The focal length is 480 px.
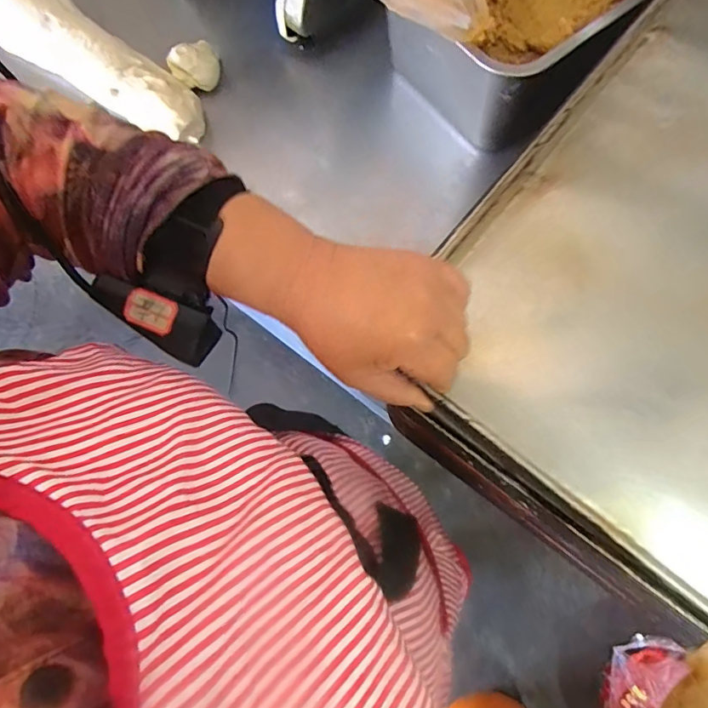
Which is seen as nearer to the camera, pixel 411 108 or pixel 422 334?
pixel 422 334

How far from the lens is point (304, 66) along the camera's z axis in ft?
2.267

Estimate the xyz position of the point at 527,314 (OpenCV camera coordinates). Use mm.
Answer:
(127, -29, 344)

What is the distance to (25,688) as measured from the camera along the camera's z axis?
141 millimetres

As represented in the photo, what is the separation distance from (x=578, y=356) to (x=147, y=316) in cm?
28.5

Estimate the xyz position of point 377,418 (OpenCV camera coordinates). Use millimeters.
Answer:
(70, 176, 1336)

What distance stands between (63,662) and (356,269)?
0.201m

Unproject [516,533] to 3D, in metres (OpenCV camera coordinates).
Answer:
(0.425, 0.466, 1.239)

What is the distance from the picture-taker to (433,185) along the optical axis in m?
0.652

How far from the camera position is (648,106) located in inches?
15.63

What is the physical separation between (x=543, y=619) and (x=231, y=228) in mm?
1276

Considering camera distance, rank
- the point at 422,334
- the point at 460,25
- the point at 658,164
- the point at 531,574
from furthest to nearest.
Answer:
1. the point at 531,574
2. the point at 460,25
3. the point at 658,164
4. the point at 422,334

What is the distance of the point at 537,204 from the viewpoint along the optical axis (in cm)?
37.1

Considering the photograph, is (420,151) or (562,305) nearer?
(562,305)

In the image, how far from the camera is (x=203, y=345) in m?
0.294

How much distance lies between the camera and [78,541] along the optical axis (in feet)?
0.557

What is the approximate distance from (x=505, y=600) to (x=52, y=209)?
130.2 cm

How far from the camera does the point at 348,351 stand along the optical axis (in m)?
0.259

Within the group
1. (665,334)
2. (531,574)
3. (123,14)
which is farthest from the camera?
(531,574)

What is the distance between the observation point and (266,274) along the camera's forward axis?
26.0cm

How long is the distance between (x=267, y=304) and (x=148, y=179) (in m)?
0.086

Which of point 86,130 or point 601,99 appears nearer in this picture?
point 86,130

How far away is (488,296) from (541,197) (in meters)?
0.100
